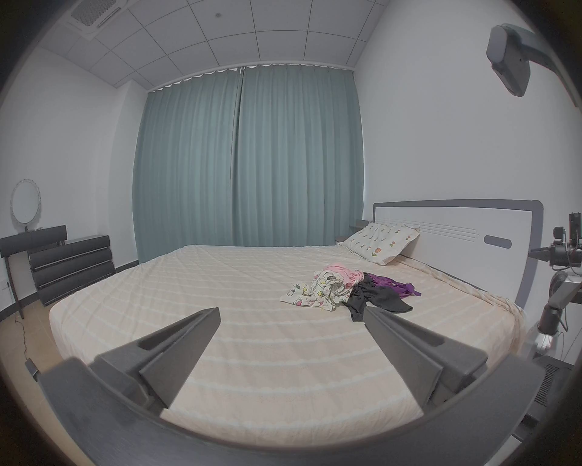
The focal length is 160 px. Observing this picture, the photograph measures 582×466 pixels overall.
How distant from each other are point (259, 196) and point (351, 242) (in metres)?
1.165

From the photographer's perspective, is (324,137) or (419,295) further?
(324,137)

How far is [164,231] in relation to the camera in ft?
6.153

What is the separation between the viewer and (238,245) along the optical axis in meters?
1.916

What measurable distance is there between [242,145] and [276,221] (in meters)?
1.037

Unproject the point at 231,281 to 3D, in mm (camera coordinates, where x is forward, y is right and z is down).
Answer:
(768, -307, 255)

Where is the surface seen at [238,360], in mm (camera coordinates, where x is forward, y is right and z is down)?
(315, -131, 320)

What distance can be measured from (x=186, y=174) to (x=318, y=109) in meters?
1.929

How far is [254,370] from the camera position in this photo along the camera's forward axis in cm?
29.3

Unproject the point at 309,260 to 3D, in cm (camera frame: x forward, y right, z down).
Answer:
(114.6, 14.0, 20.1)

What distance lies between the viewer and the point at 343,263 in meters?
1.036

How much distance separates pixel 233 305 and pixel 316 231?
150.8 cm

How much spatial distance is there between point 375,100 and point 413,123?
2.473 feet

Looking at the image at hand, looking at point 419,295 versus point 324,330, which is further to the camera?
point 419,295

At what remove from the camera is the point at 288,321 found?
483 mm

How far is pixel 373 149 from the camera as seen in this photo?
1.533 m

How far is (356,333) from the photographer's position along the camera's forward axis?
41.2 cm

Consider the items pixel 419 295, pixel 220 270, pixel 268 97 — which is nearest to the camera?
pixel 419 295

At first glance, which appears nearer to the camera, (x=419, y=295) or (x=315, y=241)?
(x=419, y=295)

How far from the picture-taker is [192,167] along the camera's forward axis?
5.791 feet

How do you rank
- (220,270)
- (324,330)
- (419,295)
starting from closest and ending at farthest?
(324,330), (419,295), (220,270)

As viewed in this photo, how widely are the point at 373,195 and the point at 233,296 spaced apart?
1.683 m

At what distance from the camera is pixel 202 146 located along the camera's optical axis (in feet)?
5.668
